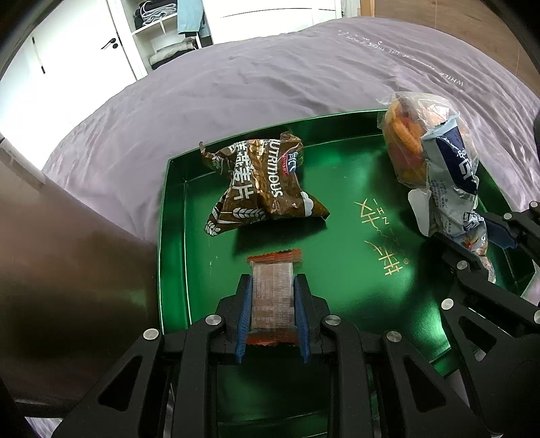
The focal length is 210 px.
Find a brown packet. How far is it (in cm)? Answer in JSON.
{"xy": [263, 190], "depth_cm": 12.4}
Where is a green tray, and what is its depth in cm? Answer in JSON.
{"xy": [368, 260], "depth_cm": 13.0}
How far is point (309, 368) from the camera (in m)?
0.103
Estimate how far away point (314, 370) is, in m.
0.101
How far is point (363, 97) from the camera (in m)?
0.205
